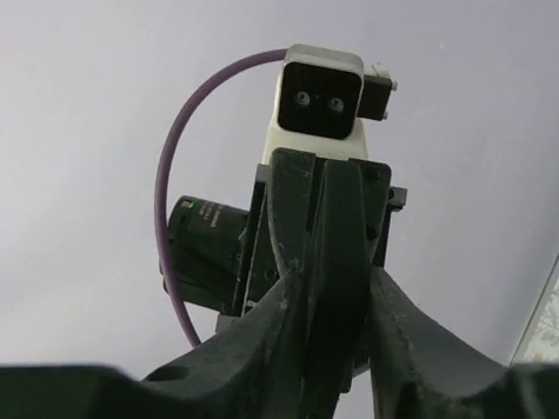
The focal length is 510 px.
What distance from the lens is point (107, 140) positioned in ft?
2.568

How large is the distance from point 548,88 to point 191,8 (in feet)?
1.850

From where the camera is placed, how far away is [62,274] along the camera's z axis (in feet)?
2.646

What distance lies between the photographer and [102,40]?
767 millimetres

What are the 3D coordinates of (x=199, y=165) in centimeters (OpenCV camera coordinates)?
(-11.7, -6.6, 78.4)

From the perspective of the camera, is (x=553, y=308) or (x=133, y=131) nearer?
(x=553, y=308)

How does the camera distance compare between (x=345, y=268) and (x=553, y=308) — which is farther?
(x=553, y=308)

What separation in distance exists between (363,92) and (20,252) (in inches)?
27.49

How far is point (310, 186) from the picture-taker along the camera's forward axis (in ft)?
0.777

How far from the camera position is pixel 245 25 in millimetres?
762

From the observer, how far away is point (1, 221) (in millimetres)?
799

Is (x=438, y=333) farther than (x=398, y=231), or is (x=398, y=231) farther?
(x=398, y=231)

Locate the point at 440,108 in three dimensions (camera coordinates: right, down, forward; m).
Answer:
(0.252, -0.157, 0.771)

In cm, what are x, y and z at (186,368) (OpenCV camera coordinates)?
(-1.3, 2.4, 7.7)

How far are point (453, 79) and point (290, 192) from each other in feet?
2.051

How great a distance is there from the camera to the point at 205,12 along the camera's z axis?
0.761 m

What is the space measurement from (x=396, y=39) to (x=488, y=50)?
148 mm

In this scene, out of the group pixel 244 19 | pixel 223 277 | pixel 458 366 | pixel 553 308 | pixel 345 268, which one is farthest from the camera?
pixel 244 19

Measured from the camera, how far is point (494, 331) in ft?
2.657

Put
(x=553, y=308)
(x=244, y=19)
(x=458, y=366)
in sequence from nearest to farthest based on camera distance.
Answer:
(x=458, y=366) → (x=553, y=308) → (x=244, y=19)

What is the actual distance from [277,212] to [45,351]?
723mm

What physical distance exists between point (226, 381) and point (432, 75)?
774 millimetres

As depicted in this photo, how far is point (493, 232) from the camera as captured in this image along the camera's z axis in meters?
0.792
